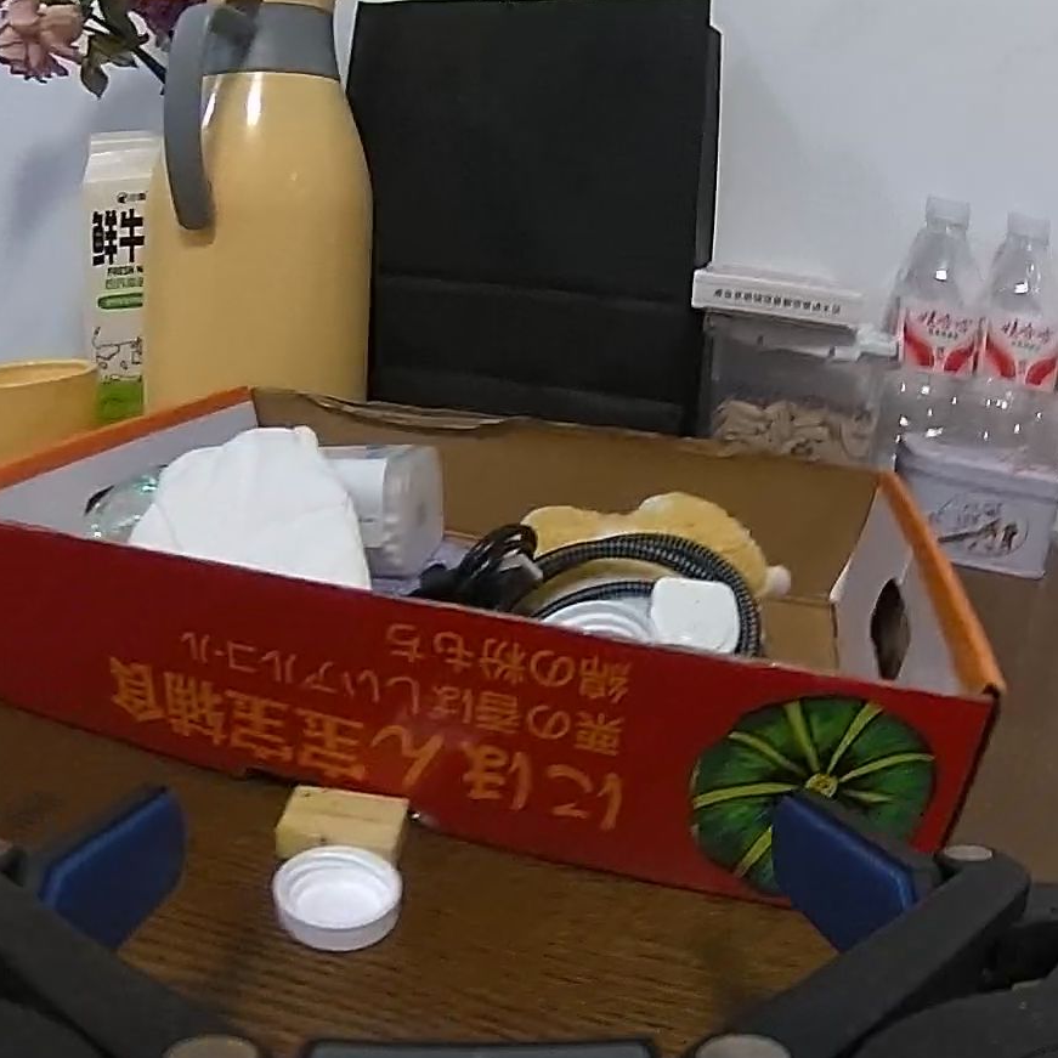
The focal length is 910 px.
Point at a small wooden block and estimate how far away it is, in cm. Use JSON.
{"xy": [344, 820], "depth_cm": 22.8}
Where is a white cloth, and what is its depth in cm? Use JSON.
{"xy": [250, 508], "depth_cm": 28.0}
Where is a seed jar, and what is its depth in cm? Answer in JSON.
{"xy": [785, 386], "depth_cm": 51.1}
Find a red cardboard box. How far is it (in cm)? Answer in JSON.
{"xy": [360, 678], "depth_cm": 22.6}
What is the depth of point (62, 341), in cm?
82.6
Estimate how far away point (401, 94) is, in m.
0.548
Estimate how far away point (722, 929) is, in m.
0.210
